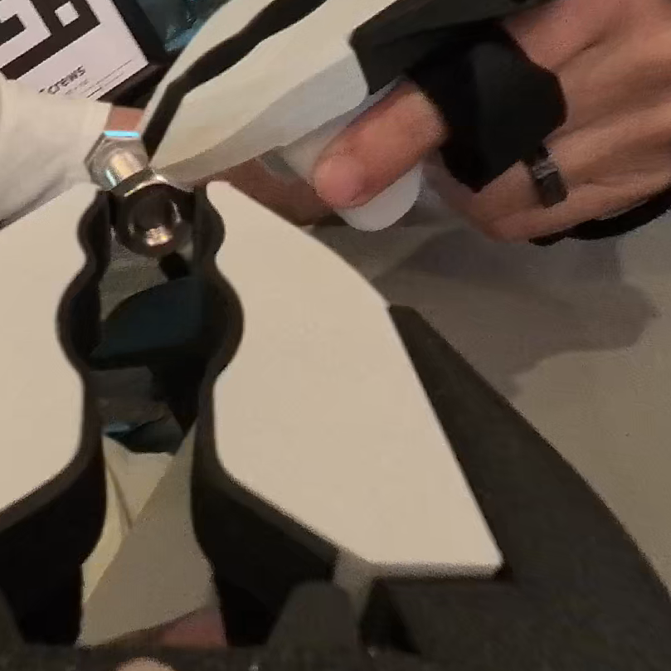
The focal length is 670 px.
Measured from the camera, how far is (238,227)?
110 mm

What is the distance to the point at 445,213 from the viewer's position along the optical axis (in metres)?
0.409

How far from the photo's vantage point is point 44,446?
7.0 cm

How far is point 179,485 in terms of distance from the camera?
0.311 m

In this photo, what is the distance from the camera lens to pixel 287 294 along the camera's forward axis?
0.099m

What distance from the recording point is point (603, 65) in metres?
0.186
